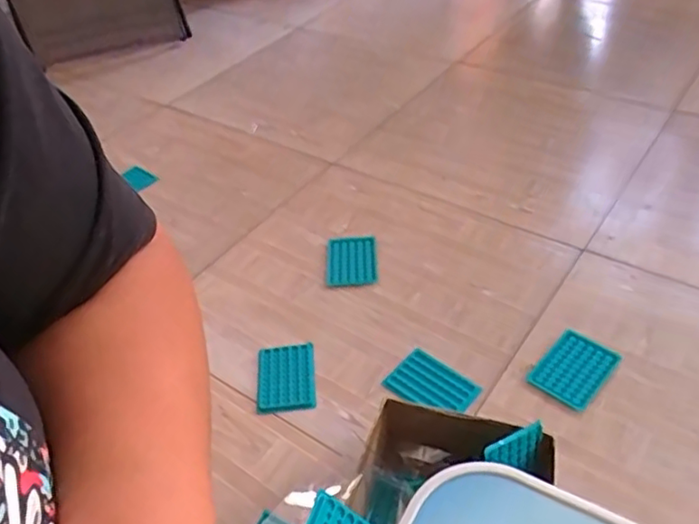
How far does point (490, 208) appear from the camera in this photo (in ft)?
4.341

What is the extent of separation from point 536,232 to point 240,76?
108.6 cm

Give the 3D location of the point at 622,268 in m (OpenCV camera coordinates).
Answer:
(0.529, 0.013, 1.185)

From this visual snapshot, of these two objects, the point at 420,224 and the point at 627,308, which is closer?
the point at 627,308

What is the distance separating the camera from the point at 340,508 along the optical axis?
0.695 meters

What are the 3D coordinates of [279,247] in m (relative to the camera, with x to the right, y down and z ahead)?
(-0.140, -0.028, 1.233)

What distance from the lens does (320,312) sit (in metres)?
1.116

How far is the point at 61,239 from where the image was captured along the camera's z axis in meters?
0.256

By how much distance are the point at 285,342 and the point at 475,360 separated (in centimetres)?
32.6

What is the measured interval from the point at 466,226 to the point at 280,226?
1.257ft

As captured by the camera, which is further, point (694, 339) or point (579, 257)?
point (579, 257)

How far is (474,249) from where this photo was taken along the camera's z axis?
1222 mm

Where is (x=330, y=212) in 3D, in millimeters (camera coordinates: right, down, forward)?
(-40, -103, 1282)

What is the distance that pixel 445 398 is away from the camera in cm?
97.6

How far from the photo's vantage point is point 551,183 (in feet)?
4.418

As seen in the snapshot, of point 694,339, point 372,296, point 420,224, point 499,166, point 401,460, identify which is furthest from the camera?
point 499,166

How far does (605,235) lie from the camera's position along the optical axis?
4.222ft

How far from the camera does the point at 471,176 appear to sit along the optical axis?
1420 mm

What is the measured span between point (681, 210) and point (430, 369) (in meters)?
0.695

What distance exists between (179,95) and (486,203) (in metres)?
1.109

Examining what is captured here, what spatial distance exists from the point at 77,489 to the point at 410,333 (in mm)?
855

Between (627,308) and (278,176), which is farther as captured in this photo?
(278,176)

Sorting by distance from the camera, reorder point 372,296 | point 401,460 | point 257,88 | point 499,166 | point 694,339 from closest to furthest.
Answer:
1. point 401,460
2. point 694,339
3. point 372,296
4. point 499,166
5. point 257,88
